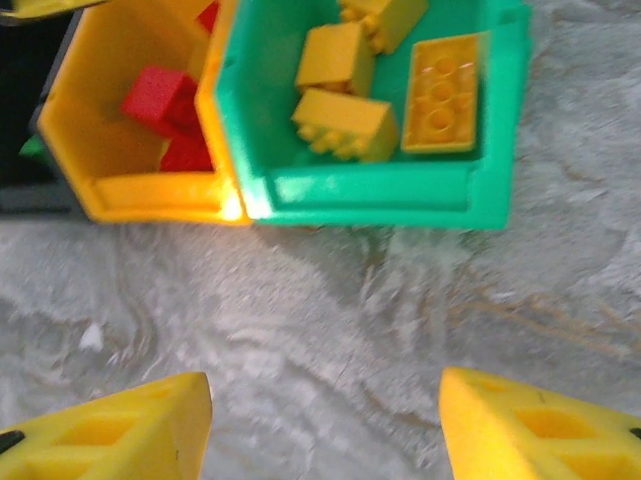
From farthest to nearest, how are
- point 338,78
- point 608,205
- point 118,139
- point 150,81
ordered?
point 118,139 → point 150,81 → point 338,78 → point 608,205

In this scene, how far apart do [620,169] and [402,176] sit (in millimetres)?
100

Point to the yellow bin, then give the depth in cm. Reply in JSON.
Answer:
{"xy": [146, 193], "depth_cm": 22.6}

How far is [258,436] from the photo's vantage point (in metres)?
0.200

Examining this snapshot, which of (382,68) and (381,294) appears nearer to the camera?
(381,294)

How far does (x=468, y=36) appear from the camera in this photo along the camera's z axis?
19.5 cm

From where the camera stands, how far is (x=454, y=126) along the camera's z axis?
186 mm

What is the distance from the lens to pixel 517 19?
0.429 ft

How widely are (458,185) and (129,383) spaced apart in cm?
22.1

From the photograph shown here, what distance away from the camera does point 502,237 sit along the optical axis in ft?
0.606

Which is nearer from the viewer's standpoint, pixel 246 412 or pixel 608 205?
pixel 608 205

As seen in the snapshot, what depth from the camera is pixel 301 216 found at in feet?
0.626

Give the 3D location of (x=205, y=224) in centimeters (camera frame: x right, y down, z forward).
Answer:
(-7.5, -1.0, 25.7)

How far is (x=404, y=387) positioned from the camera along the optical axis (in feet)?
0.593

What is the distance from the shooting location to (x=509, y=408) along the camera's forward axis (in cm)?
7.0

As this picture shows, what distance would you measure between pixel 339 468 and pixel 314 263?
0.100 metres

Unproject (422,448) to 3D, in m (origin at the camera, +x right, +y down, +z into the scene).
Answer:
(0.044, 0.090, 0.170)

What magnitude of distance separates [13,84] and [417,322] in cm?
35.0
